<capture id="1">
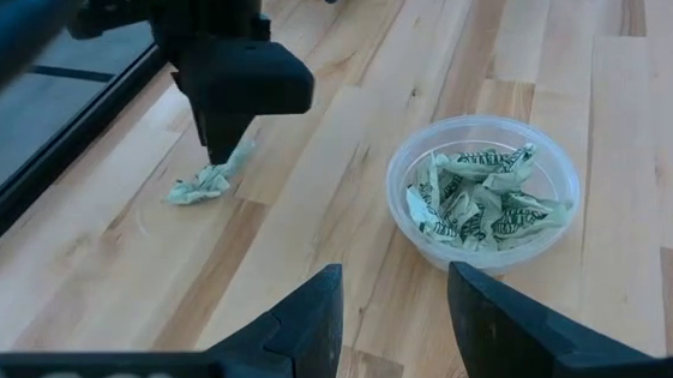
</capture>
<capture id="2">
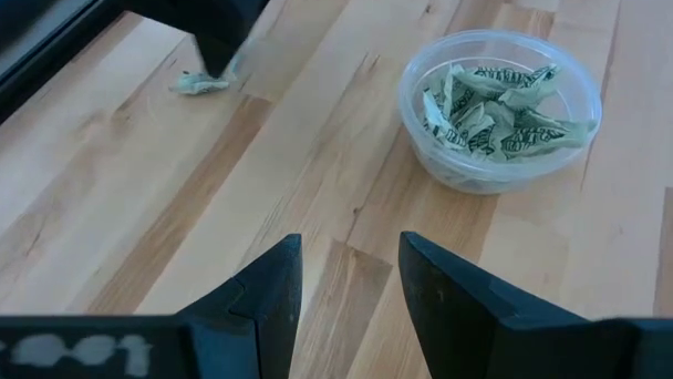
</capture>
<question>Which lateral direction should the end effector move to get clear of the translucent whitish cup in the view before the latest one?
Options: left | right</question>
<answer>left</answer>
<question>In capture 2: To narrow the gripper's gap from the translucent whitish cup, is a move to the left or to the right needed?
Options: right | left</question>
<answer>right</answer>
